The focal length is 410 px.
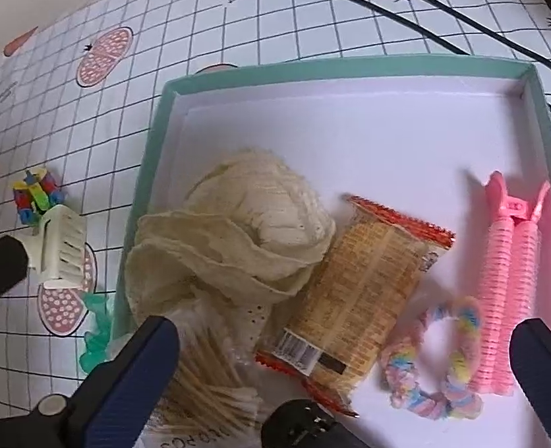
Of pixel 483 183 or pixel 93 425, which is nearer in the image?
pixel 93 425

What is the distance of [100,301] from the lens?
245 millimetres

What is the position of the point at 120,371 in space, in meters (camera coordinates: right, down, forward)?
(-0.036, 0.033, 0.084)

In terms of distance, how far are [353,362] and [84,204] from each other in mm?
226

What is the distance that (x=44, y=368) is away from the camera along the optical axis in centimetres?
25.2

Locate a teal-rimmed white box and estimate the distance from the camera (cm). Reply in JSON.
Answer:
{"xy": [549, 146], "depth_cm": 17.1}

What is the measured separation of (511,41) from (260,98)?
179 mm

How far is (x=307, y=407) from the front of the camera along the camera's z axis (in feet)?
0.549

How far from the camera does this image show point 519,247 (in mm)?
163

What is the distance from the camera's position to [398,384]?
0.167 metres

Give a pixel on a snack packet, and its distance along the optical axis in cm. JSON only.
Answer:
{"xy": [367, 297], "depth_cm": 17.5}

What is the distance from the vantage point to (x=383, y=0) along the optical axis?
10.43 inches

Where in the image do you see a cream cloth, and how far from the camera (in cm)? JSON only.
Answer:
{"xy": [240, 237], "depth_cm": 18.7}

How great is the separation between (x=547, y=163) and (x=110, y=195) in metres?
0.280

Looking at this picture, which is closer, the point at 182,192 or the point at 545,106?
the point at 545,106

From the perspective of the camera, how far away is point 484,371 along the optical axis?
153 mm

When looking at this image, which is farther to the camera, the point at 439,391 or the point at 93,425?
the point at 439,391

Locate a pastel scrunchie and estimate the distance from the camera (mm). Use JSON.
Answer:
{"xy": [433, 357], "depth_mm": 181}

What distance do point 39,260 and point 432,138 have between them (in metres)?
0.271

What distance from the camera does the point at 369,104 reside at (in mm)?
236

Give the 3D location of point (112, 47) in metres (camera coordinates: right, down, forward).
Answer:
(-0.162, -0.164, 0.341)
